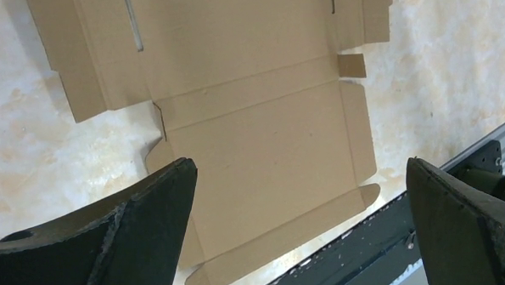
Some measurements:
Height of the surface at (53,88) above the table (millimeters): 0
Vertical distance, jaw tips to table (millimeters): 199
